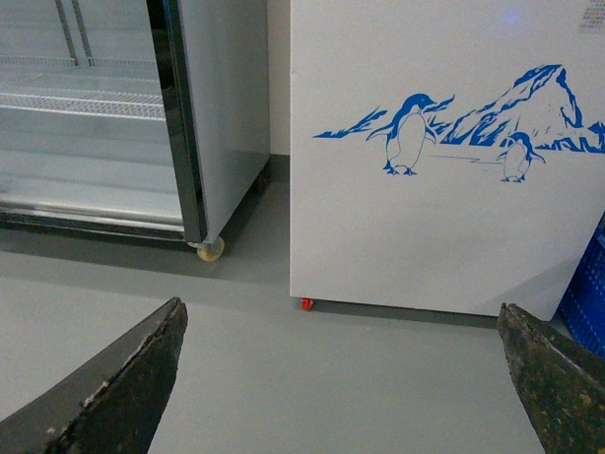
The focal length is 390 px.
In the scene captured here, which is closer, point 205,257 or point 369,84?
point 369,84

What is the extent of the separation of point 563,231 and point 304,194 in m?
0.426

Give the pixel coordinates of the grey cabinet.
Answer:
(219,89)

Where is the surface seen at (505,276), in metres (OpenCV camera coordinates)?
(0.361, 0.087, 0.688)

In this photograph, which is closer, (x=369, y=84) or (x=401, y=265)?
(x=369, y=84)

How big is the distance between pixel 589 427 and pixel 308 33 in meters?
0.552

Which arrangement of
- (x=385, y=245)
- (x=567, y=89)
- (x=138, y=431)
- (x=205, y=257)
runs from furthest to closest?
(x=205, y=257) → (x=385, y=245) → (x=567, y=89) → (x=138, y=431)

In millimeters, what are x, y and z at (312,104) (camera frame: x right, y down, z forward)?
(15, -179, 580)

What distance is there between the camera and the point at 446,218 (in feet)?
2.116

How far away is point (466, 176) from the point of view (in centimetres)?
60.5

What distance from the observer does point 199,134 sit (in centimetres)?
71.2

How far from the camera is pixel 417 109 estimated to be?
564mm

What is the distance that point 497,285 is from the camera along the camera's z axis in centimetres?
69.9

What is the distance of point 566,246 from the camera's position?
2.112 ft

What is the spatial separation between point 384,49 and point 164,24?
13.23 inches

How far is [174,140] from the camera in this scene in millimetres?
698

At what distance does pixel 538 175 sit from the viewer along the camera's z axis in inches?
23.13

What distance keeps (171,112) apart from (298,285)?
387mm
